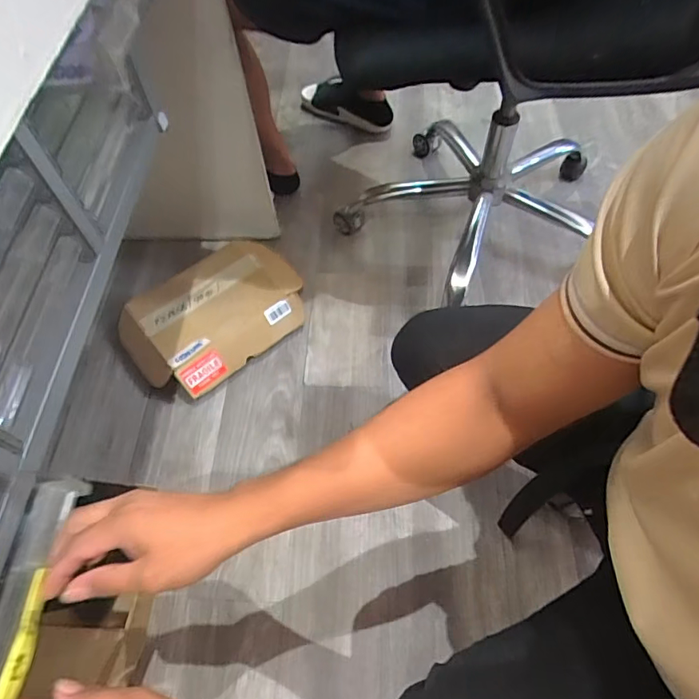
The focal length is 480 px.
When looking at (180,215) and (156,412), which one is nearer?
(156,412)

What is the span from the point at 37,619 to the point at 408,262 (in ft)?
3.003

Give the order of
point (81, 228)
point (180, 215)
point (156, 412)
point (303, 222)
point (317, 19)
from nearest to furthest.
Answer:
point (81, 228), point (317, 19), point (156, 412), point (180, 215), point (303, 222)

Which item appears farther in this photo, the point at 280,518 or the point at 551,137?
the point at 551,137

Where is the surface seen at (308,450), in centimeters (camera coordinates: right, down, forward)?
(-7.5, 18.5, 88.4)

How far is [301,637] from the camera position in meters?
0.722

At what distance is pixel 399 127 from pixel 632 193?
3.842 ft

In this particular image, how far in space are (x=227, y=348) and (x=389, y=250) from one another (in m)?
0.442

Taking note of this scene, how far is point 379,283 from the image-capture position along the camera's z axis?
1.064m

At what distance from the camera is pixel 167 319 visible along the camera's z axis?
2.980ft

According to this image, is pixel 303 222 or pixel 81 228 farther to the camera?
pixel 303 222

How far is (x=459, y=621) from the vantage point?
729mm

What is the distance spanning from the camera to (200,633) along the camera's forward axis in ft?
2.372

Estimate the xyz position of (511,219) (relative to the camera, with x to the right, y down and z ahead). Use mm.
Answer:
(372, -298, 1130)

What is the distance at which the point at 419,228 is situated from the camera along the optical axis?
44.99 inches

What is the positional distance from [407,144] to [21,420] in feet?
3.867

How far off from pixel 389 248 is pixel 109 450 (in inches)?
28.06

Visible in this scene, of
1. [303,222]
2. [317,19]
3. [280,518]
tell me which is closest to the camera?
[280,518]

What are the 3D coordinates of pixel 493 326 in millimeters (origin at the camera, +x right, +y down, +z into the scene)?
(188, -30, 639)

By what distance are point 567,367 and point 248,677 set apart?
0.662 metres

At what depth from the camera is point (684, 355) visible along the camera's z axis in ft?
0.811

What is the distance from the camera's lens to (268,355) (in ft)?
3.182

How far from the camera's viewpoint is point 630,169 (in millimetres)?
275
